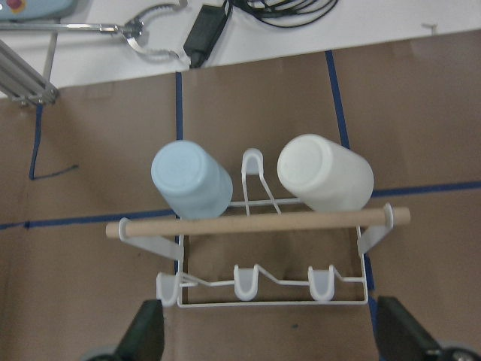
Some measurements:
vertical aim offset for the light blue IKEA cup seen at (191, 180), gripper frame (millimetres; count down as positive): -39
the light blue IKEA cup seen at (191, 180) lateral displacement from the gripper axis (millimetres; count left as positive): 59
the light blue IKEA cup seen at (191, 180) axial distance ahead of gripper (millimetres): 165
